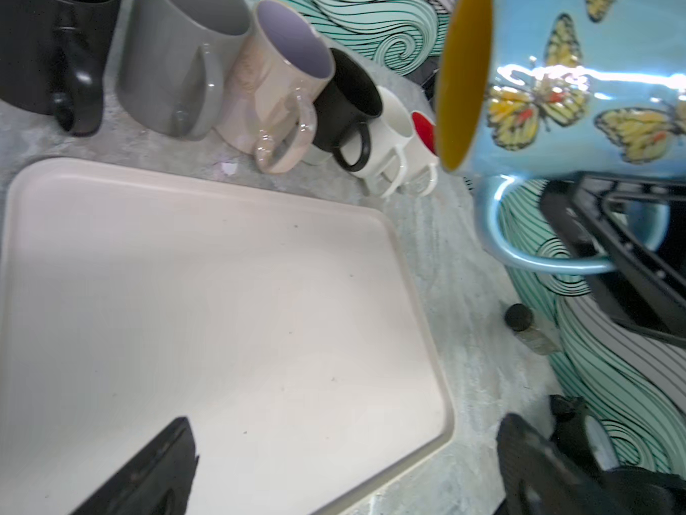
### After giving the photo a quarter turn to the left, is the gripper below or above the grey mug at (188, 30)?
Above.

### For someone behind the camera facing the same way, is the beige tray at (222, 304) on their right-hand side?
No.

### With depth measured from the camera, does `depth(the blue butterfly-print ceramic mug at (609, 68)) > depth(the grey mug at (188, 30))` hold?
No.

### To look directly at the beige tray at (222, 304), should a person facing the camera head-on turn right or left?
Right.

### If the camera were centred on the grey mug at (188, 30) and should pan to centre the blue butterfly-print ceramic mug at (609, 68), which pan direction would be an error, left or right?
Left.

